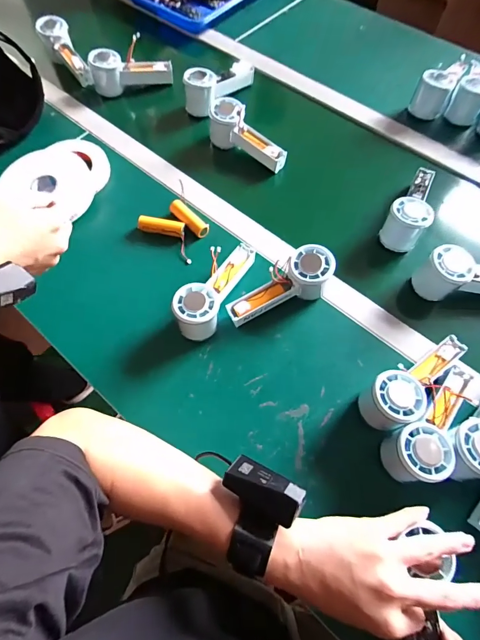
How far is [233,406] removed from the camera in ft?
1.48

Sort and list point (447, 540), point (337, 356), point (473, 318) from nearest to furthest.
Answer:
1. point (447, 540)
2. point (337, 356)
3. point (473, 318)

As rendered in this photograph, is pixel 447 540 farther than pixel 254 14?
No

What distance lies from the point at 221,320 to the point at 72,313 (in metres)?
0.21

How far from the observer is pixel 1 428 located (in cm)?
50.2

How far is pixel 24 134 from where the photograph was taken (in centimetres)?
63.9

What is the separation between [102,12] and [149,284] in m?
0.97

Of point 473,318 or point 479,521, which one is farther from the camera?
point 473,318

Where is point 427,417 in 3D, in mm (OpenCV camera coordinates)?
(210, 109, 399)

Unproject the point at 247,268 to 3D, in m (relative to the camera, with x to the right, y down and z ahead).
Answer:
(0.010, -0.073, 0.507)

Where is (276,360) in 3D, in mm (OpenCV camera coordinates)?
(49, 53, 471)

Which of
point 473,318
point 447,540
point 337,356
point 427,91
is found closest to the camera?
point 447,540

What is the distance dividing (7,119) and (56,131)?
0.316 feet

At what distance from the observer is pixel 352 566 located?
291 mm

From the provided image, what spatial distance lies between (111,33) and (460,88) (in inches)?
37.68

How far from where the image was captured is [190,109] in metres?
0.67

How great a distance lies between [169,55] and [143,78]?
12.50 inches

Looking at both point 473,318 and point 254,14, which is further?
point 254,14

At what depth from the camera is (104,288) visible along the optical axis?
51.0 cm

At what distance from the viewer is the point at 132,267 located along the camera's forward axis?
0.53 m

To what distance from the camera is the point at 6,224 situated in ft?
1.13

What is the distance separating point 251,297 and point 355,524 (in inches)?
11.01

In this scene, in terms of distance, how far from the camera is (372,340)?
0.49 meters
